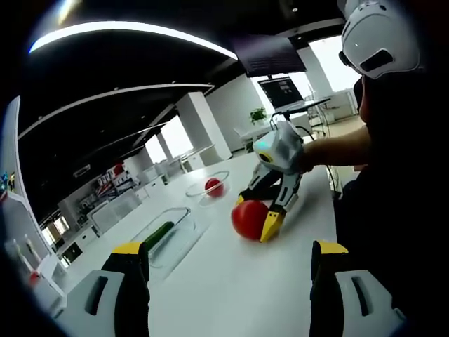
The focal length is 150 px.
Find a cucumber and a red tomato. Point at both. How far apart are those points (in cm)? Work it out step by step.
Cucumber: pixel (156, 236), depth ≈ 33.6 cm
Red tomato: pixel (248, 215), depth ≈ 23.9 cm
Difference in the image plane ≈ 25.1 cm
Depth difference = 33.6 - 23.9 = 9.7 cm
Total distance = √(difference in the image plane² + depth difference²) = √(25.1² + 9.7²) = 26.9 cm
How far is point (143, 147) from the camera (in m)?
5.92
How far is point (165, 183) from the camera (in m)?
2.61
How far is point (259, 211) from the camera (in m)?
0.24
